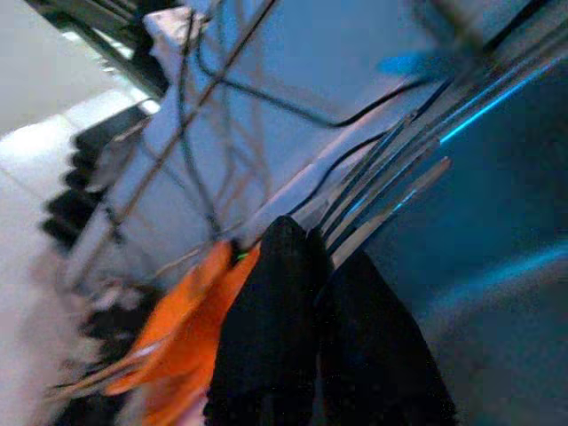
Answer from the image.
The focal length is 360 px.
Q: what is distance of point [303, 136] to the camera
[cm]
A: The camera is 42.7 cm from point [303, 136].
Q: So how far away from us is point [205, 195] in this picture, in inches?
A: Point [205, 195] sits about 20.3 in away.
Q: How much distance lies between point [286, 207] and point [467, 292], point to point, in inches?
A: About 9.6 in apart.
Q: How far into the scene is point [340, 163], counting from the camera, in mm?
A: About 428 mm.
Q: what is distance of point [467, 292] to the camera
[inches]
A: 14.0 in from the camera.
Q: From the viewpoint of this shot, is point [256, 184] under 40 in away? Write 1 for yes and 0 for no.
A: 1
